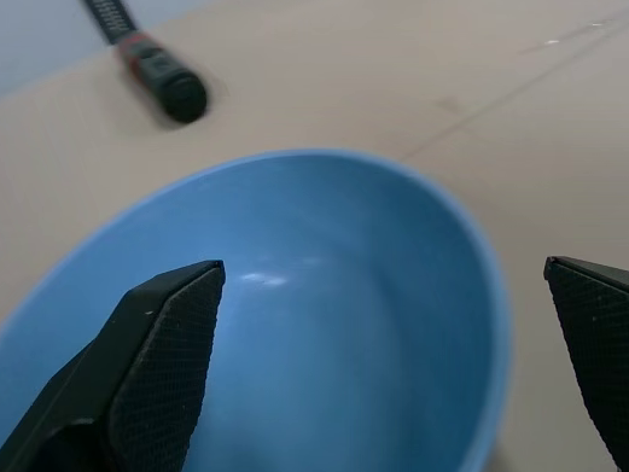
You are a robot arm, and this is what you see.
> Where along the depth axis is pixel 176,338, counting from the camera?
3.0in.
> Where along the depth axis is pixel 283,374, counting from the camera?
6.3in.
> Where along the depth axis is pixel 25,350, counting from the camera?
6.1in.
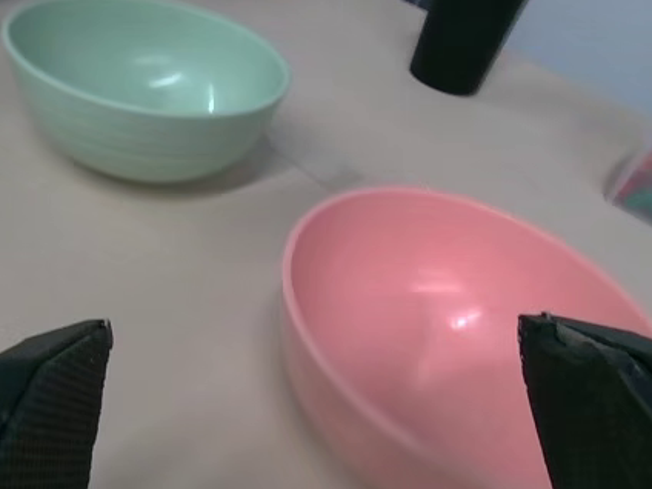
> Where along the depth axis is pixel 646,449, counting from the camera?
2.7in.
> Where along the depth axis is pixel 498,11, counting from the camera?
18.2in.
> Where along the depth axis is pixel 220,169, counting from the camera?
11.2in.
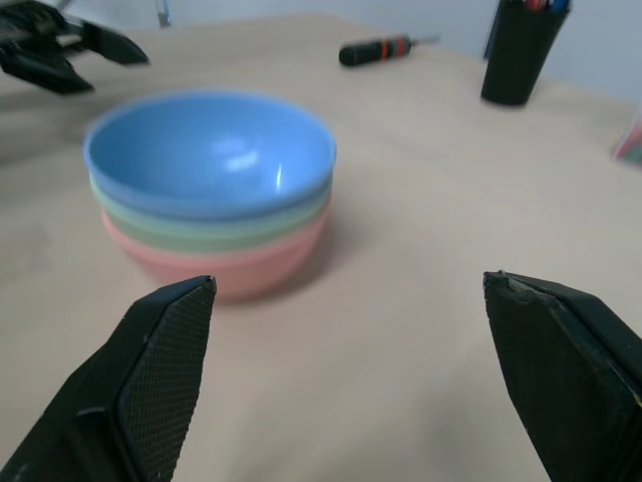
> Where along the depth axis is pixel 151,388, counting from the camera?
2.5in.
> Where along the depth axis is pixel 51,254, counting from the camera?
10.1in.
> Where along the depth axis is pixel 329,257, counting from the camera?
10.3in.
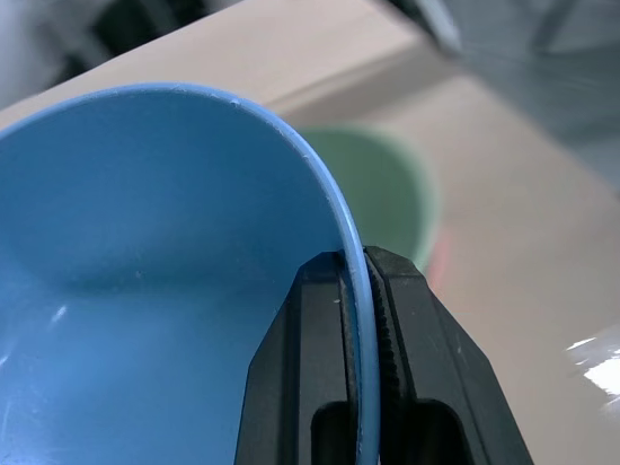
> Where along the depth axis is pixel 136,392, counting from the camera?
5.1in.
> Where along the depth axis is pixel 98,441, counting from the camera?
5.1in.
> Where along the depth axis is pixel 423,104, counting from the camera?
12.7in.
